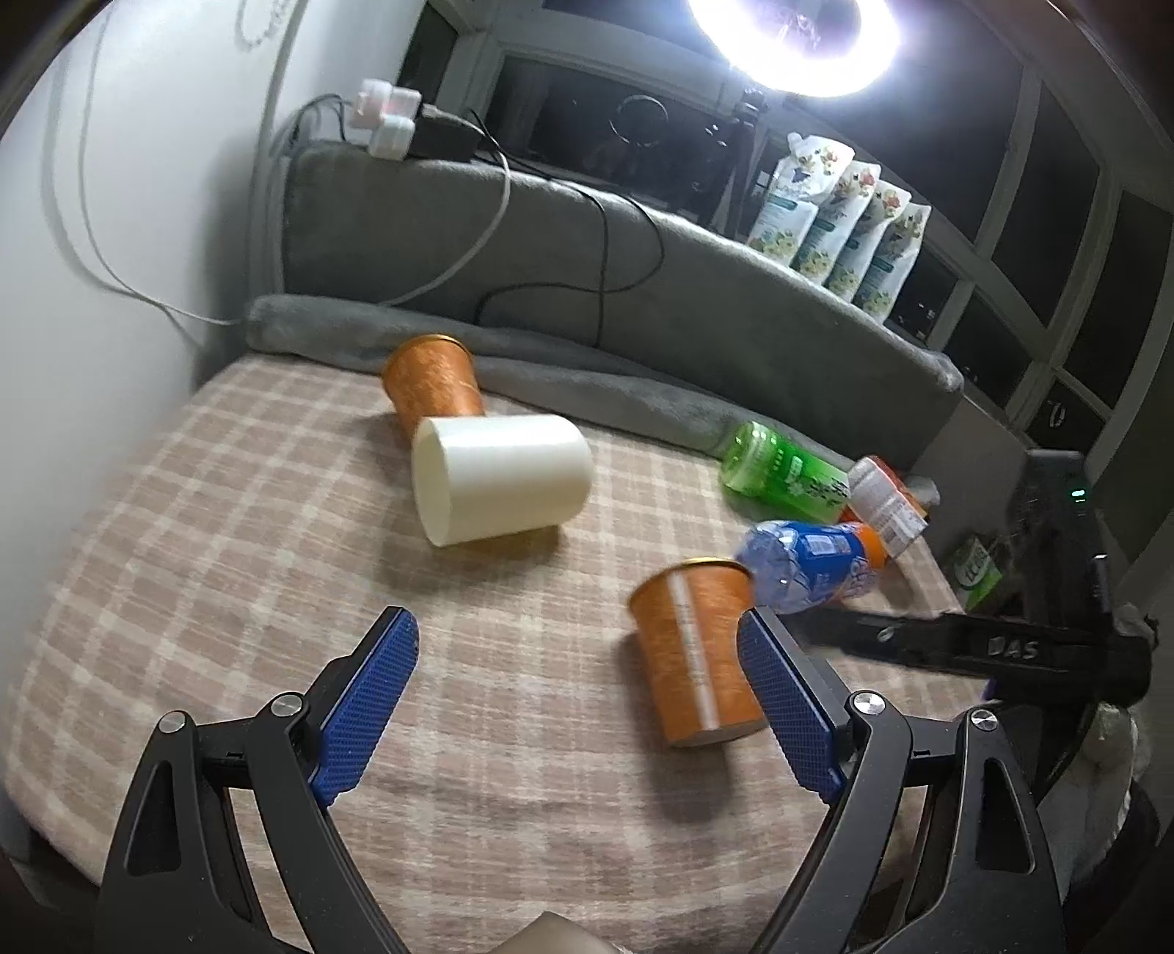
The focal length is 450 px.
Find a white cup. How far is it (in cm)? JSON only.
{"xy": [486, 478], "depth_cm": 23.1}
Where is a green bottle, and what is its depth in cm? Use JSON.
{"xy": [764, 468], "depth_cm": 36.8}
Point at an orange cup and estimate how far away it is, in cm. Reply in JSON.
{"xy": [430, 379], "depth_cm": 28.8}
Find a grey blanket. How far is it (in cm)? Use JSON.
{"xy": [548, 372], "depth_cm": 39.7}
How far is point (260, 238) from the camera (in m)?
0.332
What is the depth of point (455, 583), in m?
0.247
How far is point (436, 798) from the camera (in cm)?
15.4
